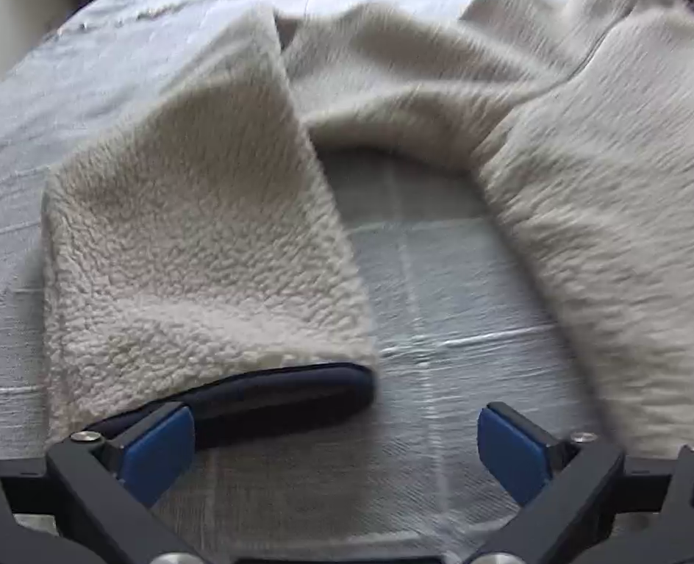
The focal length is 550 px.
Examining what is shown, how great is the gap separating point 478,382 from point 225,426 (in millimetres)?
73

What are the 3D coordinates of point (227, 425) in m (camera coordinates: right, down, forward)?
(-0.034, 0.041, 0.150)

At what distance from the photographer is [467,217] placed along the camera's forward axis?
0.667 feet

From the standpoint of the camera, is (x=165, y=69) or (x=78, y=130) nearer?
(x=78, y=130)

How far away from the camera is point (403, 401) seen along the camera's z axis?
0.148m

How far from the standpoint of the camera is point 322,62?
0.324 meters

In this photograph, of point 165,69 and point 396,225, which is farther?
point 165,69

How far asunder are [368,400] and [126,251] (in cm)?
12.3

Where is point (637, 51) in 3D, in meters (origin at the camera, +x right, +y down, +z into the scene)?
(0.160, -0.126, 0.250)

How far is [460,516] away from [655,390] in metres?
0.066

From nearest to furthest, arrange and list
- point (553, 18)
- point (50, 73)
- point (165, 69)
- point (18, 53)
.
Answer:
1. point (553, 18)
2. point (165, 69)
3. point (50, 73)
4. point (18, 53)

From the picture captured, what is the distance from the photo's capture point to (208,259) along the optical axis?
0.666ft

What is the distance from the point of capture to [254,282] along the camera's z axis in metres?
0.191

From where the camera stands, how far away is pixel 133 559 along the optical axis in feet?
0.197

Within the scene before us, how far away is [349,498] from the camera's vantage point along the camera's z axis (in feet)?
0.421

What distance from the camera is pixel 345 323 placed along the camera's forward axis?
0.171 metres

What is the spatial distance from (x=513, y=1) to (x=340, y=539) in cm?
34.8

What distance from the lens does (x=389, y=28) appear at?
1.009 feet

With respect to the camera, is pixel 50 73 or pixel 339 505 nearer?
pixel 339 505

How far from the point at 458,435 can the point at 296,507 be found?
0.149 feet

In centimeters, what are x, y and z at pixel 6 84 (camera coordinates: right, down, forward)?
(-37.0, -21.7, 48.4)

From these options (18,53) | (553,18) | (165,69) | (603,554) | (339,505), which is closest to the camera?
(603,554)
